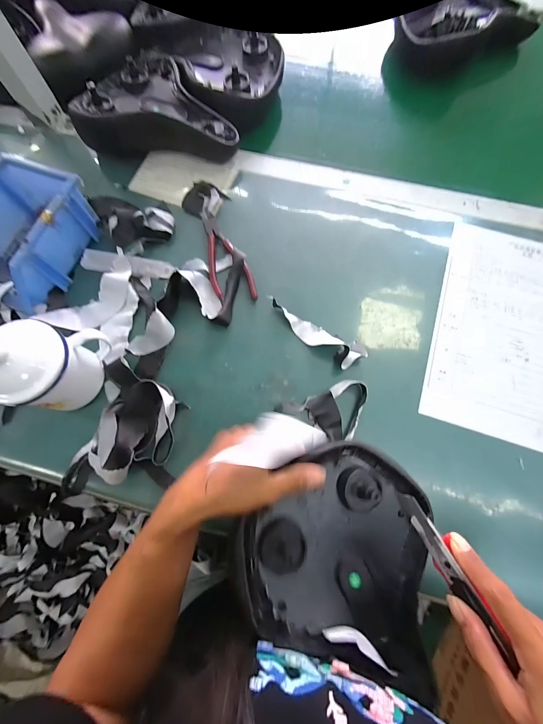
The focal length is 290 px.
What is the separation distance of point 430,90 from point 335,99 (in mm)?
240

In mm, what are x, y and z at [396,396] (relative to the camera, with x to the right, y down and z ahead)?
(166, 45, 382)

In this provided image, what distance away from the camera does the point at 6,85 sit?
1.432ft

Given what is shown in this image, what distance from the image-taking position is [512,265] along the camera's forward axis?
40.7cm

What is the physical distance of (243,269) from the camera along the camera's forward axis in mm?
396

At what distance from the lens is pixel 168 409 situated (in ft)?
1.073

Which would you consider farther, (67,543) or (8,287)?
(67,543)

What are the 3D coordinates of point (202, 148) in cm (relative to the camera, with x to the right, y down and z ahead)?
(-10.8, -33.6, 45.3)

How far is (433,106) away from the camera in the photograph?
0.610m

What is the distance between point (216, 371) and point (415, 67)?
725 millimetres

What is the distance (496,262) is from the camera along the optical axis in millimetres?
408

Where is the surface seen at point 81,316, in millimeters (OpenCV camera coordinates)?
(-253, -60, 384)

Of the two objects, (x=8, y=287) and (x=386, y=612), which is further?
(x=8, y=287)

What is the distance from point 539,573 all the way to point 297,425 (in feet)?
1.023

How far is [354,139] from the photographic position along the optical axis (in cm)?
48.0

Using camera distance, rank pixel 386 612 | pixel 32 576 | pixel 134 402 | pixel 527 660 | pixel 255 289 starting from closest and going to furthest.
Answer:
pixel 527 660
pixel 386 612
pixel 134 402
pixel 255 289
pixel 32 576

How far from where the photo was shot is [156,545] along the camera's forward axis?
22.9 cm

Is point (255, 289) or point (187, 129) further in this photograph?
point (187, 129)

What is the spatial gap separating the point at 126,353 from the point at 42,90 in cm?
46.4

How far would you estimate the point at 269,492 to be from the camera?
0.821 feet

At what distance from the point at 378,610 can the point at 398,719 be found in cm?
9.9

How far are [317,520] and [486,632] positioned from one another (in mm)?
138

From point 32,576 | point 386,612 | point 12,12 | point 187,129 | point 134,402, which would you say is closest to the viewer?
point 386,612
